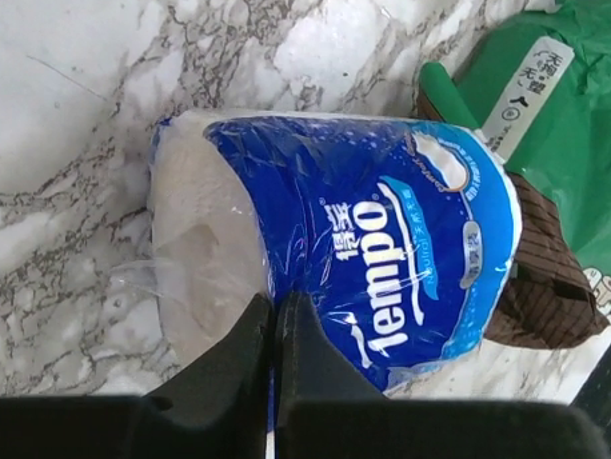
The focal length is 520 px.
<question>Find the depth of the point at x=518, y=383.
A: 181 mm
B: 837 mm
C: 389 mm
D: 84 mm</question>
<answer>C</answer>
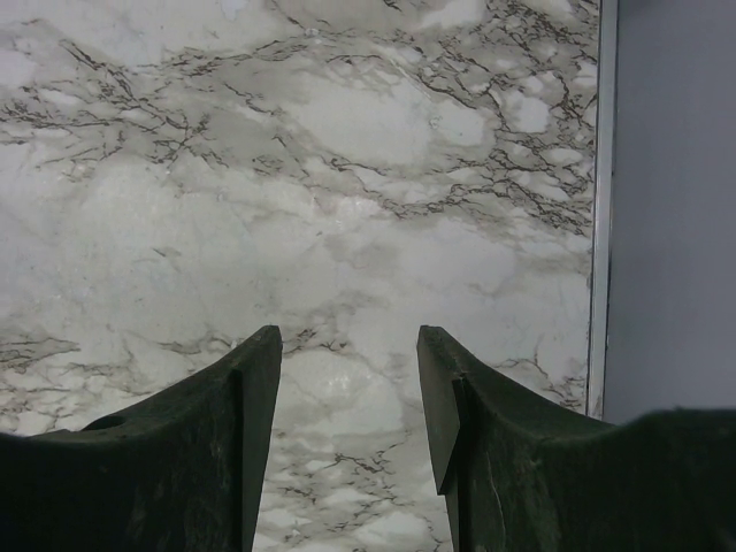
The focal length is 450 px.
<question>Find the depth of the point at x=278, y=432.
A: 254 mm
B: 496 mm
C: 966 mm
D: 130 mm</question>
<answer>A</answer>
